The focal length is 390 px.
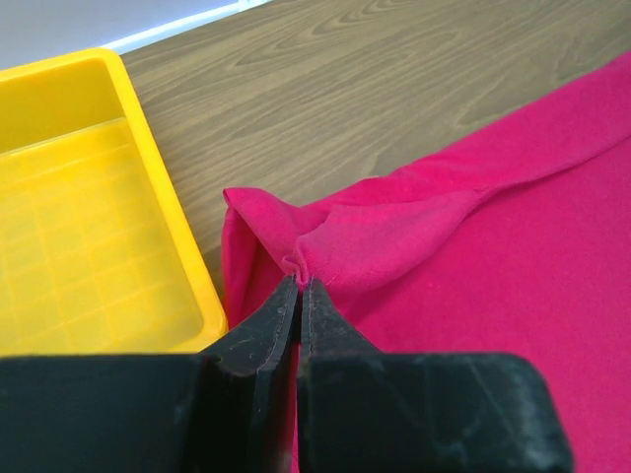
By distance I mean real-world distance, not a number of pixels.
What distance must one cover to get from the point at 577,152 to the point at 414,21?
0.22 meters

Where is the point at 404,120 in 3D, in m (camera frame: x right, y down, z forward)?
(0.081, -0.113, 0.359)

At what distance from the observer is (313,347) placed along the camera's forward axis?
0.266 ft

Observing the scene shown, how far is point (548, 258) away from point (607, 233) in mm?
65

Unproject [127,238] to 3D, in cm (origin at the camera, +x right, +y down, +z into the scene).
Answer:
(-14.2, -0.2, 28.7)

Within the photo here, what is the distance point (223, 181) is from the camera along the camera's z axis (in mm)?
318

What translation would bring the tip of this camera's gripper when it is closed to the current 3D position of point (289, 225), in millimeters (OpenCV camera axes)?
(-13, -27, 103)

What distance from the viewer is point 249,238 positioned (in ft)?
0.90

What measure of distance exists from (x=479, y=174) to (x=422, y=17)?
0.21 meters

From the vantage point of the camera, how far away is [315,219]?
0.30m

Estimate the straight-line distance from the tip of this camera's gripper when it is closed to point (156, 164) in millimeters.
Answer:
156

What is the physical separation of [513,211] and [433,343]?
5.43 inches

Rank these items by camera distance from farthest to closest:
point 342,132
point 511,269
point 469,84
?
1. point 469,84
2. point 342,132
3. point 511,269

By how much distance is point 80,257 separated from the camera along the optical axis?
0.28 m

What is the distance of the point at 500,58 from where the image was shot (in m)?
0.40

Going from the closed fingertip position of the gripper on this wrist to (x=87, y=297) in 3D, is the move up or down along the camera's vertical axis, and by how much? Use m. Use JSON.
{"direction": "down", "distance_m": 0.022}

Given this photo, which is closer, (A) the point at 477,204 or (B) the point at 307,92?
(A) the point at 477,204

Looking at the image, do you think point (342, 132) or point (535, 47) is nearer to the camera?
point (342, 132)

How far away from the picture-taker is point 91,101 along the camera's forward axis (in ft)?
1.01

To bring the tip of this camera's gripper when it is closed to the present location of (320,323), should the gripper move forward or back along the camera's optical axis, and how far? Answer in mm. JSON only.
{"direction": "back", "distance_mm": 54}

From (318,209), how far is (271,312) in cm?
20.8

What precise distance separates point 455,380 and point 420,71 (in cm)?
40.9

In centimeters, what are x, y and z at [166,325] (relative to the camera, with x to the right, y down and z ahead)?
(-10.5, 5.8, 26.5)

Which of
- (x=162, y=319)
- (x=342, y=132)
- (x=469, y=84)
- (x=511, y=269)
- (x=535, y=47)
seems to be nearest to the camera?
(x=162, y=319)

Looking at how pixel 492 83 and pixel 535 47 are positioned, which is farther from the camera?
pixel 535 47

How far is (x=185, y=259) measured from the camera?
0.739 feet

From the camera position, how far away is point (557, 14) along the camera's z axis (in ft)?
1.45
